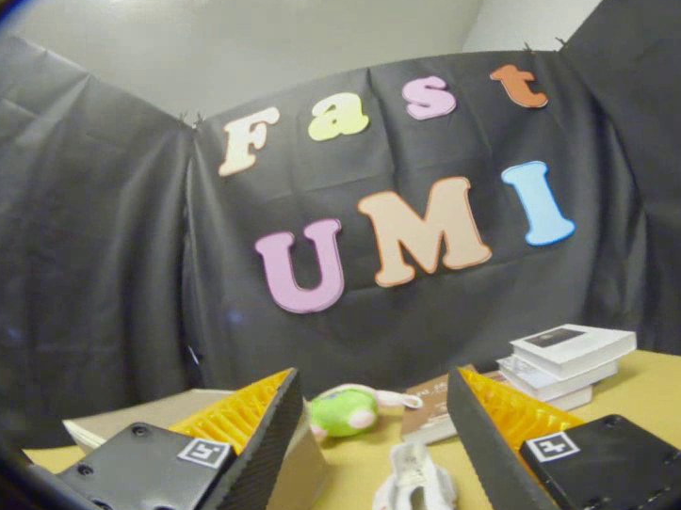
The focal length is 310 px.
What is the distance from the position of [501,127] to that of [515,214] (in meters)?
0.338

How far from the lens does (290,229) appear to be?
0.959 m

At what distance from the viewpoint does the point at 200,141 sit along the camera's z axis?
43.60 inches

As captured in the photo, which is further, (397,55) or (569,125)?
(397,55)

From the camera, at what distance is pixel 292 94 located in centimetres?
105.7

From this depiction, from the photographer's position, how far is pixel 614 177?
65.7cm

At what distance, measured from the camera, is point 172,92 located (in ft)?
3.080

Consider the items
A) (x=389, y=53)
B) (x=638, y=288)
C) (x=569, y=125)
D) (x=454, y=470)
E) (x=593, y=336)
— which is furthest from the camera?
(x=389, y=53)

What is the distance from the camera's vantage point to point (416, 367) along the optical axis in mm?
800

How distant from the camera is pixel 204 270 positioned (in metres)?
0.983

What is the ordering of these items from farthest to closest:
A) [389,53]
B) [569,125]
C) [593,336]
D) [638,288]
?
[389,53] > [569,125] > [638,288] > [593,336]

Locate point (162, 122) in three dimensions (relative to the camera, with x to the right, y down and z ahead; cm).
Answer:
(-79.0, -64.1, 105.6)

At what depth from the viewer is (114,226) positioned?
0.806 metres

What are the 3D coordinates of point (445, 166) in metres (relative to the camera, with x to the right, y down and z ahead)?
(0.308, -0.306, 0.847)

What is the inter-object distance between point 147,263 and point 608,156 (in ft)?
5.225

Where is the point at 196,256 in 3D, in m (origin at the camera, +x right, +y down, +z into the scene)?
(-0.496, 0.006, 0.981)

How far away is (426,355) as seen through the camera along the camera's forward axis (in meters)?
0.798

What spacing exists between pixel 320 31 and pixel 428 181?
0.726 metres

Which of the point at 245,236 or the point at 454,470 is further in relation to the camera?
the point at 245,236

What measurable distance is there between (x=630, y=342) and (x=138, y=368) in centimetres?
125.7

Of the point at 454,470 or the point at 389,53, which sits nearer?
the point at 454,470

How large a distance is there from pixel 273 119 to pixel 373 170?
0.489 meters

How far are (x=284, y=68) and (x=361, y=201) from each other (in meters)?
0.694
